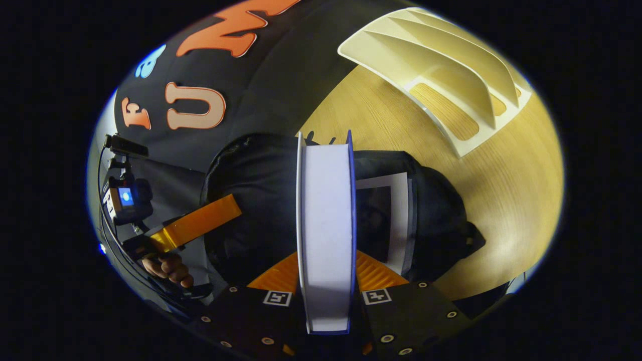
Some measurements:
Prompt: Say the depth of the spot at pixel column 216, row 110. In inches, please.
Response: ~18.3 inches.

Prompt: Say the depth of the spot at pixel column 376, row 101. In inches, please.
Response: ~13.4 inches.

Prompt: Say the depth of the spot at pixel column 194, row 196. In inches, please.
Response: ~22.7 inches.

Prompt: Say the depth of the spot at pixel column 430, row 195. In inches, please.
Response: ~7.3 inches.

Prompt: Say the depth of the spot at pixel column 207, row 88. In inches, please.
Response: ~13.6 inches.

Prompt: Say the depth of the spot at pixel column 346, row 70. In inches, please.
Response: ~17.2 inches.

